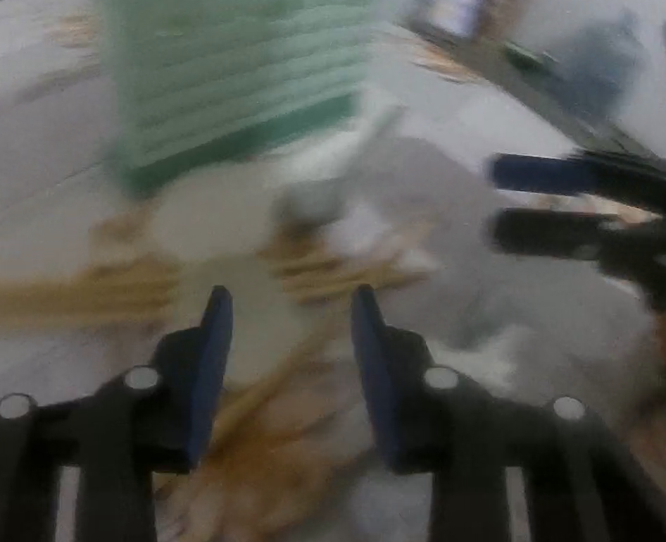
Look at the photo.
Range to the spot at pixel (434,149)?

Approx. 30.7 cm.

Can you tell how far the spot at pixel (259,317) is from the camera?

Approx. 19.8 cm.

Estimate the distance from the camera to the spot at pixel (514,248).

Approx. 15.3 cm.

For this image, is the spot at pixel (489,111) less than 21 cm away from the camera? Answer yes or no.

No.

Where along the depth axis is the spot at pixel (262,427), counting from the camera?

Approx. 17.7 cm.

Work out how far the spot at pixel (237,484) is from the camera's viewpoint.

Approx. 16.1 cm.

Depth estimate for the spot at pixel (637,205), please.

Approx. 18.7 cm.

